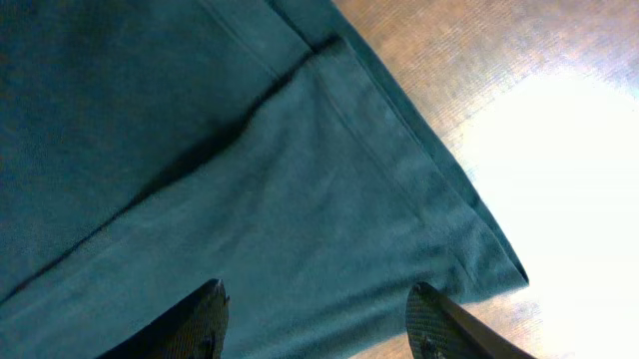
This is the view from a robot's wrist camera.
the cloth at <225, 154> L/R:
left
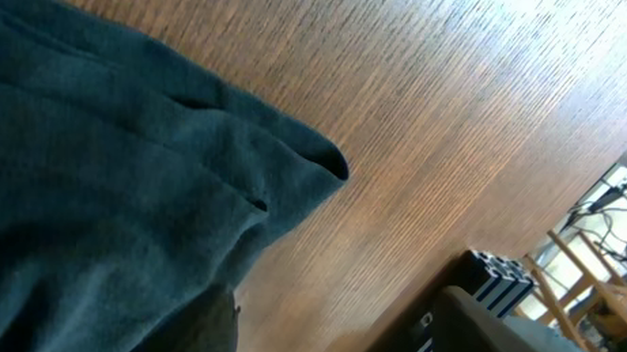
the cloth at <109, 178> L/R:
left
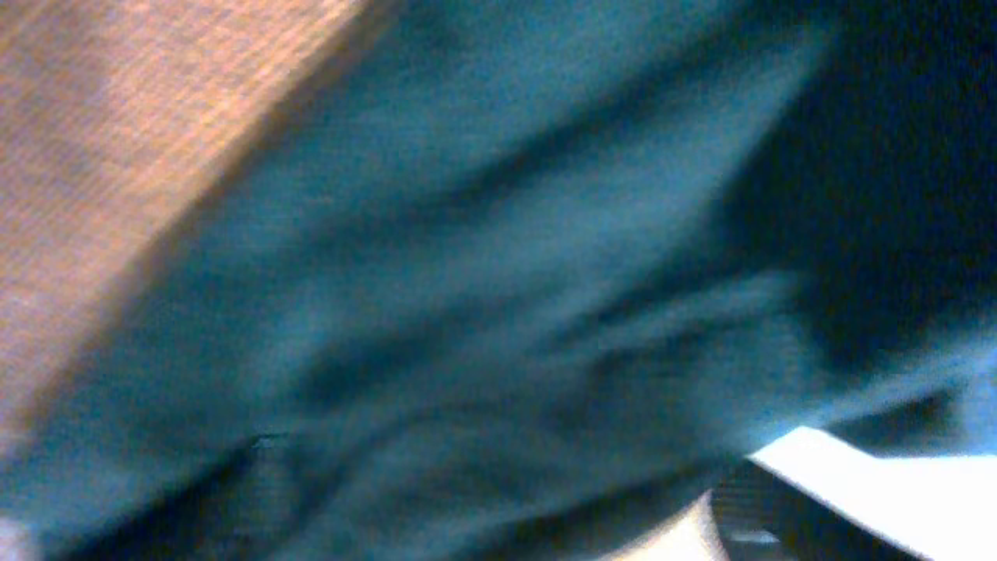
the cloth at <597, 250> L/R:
right
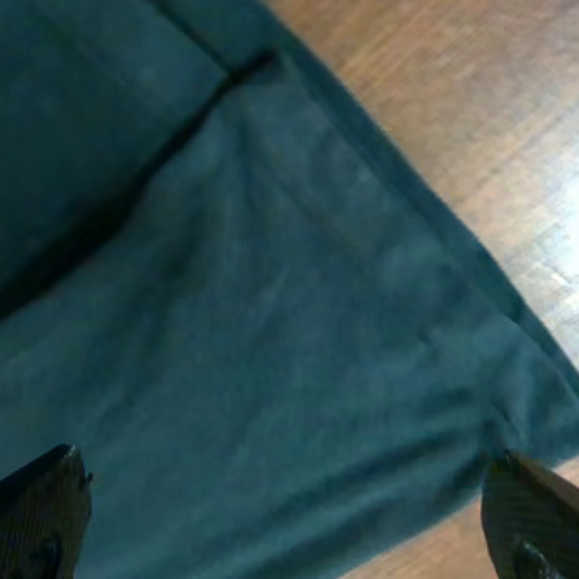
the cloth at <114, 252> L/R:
left
